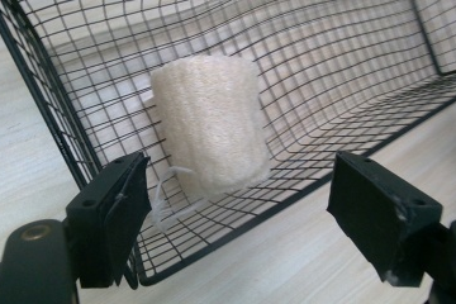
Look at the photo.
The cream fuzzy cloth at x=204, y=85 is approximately 5.7 centimeters in width.
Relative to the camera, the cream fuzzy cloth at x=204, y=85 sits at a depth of 14.4 centimeters.
